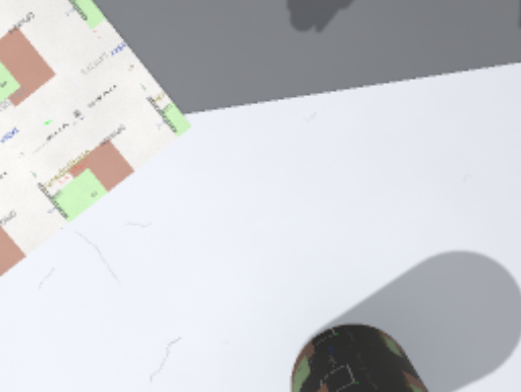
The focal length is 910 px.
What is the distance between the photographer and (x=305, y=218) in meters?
0.391

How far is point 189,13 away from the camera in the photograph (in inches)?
14.64

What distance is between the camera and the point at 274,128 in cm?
38.3

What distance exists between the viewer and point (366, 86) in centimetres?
38.2

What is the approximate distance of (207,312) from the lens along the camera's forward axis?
1.301ft
